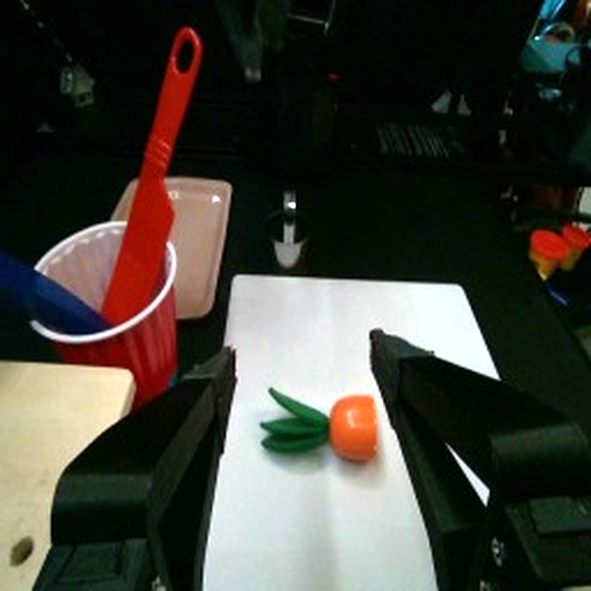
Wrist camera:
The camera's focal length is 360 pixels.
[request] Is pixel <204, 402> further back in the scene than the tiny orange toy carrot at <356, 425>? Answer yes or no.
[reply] no
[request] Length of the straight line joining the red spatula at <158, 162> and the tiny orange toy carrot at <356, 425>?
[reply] about 21.4 cm
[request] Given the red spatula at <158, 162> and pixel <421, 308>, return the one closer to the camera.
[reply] the red spatula at <158, 162>
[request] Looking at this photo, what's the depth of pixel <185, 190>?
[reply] about 53.5 cm
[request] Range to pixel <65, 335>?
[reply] about 24.2 cm
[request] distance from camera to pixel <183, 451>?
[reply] about 8.9 cm
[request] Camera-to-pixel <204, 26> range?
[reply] about 67.7 cm
